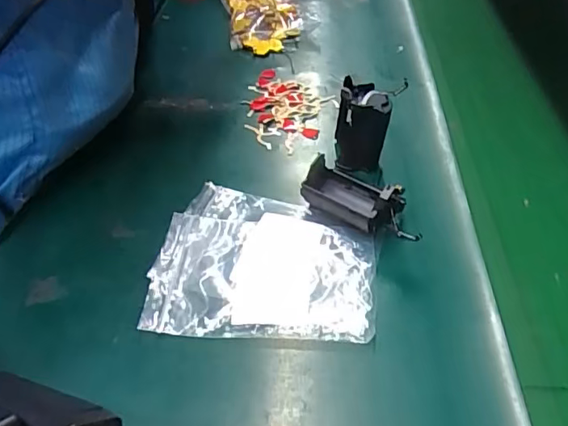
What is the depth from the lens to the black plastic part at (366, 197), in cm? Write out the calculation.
Edge pixels: (300, 187), (421, 236)
Real size across the view: about 10.1 cm
Size in pixels = sqrt((421 - 300)^2 + (236 - 187)^2) = 131 px
Focal length: about 520 px
Depth = focal length * real size / size in pixels = 520 * 10.1 / 131 = 40.1 cm
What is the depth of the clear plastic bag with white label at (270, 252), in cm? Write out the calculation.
Edge pixels: (147, 273), (374, 286)
Real size across the view: about 16.4 cm
Size in pixels = sqrt((374 - 147)^2 + (286 - 273)^2) = 227 px
Depth = focal length * real size / size in pixels = 520 * 16.4 / 227 = 37.6 cm
